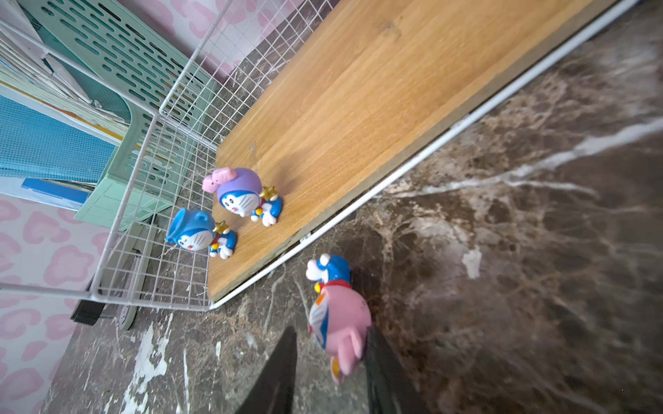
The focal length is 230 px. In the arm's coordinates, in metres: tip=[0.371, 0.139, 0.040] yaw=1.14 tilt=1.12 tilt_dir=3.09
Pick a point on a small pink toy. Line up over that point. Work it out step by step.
Small pink toy: at (339, 316)
Where the gripper would land: (330, 339)
Offset right in the picture ~ 0.004 m
Offset up in the picture ~ 0.008 m
Picture right, in the arm's axes = (cos(yaw), sin(yaw)) = (cos(1.14), sin(1.14)) = (0.418, 0.909)
Picture up, in the arm's axes = (-sin(yaw), cos(yaw)) = (-0.909, 0.418)
Move = offset right * picture right + offset up * picture up = 0.004 * (0.418, 0.909) + 0.008 * (-0.909, 0.418) = (-0.006, 0.007) m
Goal = tip + move = (0.371, 0.139) + (-0.006, 0.007) = (0.365, 0.146) m
Length of the move = sqrt((-0.006)**2 + 0.007**2) = 0.009 m
Lined up already (within 0.02 m)? 0.009 < 0.02, so yes
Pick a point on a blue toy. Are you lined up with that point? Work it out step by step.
Blue toy: at (194, 232)
Where the gripper would land: (330, 339)
Offset right in the picture ~ -0.106 m
Offset up in the picture ~ 0.065 m
Picture right, in the arm's axes = (cos(yaw), sin(yaw)) = (cos(1.14), sin(1.14)) = (0.418, 0.909)
Picture up, in the arm's axes = (-sin(yaw), cos(yaw)) = (-0.909, 0.418)
Move = offset right * picture right + offset up * picture up = -0.106 * (0.418, 0.909) + 0.065 * (-0.909, 0.418) = (-0.103, -0.069) m
Goal = tip + move = (0.371, 0.139) + (-0.103, -0.069) = (0.268, 0.070) m
Length of the move = sqrt((-0.103)**2 + (-0.069)**2) = 0.124 m
Lined up (within 0.02 m)? 0.124 >= 0.02, so no
